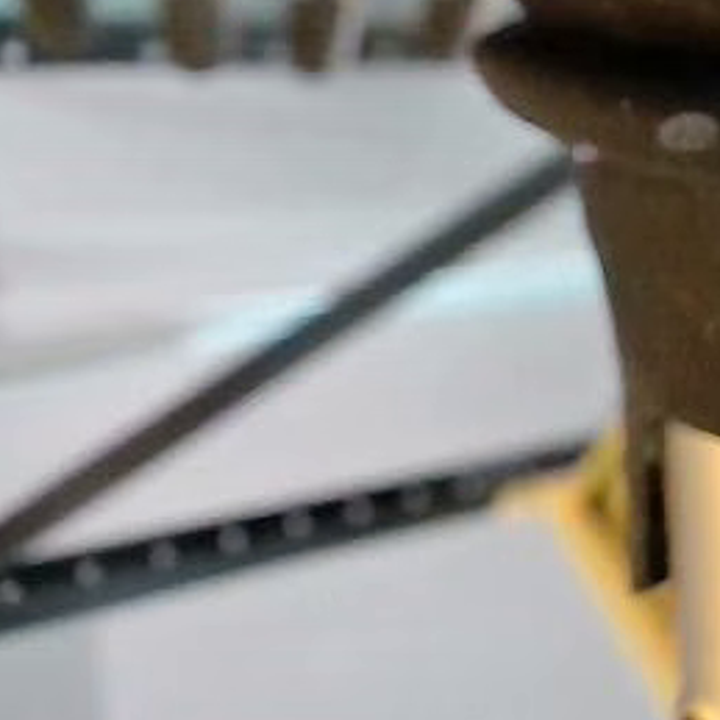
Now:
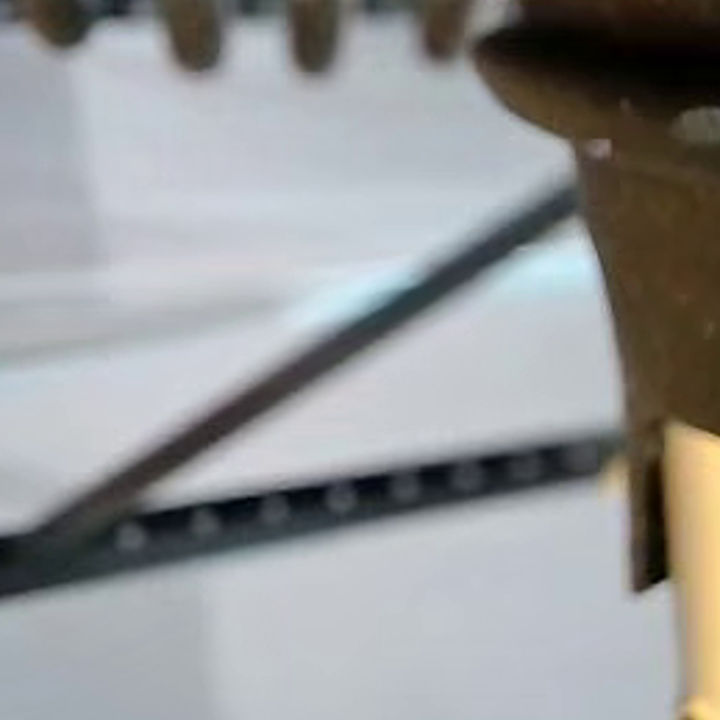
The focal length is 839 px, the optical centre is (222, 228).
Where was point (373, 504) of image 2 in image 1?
[267, 545]
